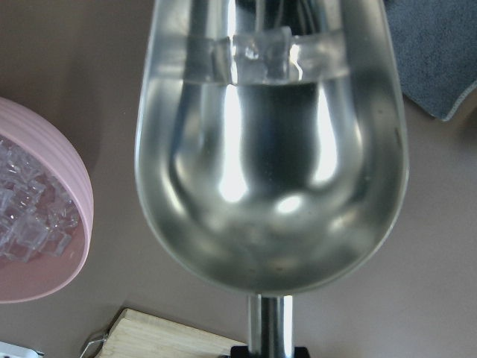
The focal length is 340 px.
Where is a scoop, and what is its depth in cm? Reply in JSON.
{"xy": [272, 164], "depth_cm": 14.5}
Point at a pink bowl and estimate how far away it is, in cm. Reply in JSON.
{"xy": [32, 280], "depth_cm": 32.5}
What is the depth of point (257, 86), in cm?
15.0
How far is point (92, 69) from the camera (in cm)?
29.8
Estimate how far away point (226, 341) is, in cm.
51.7
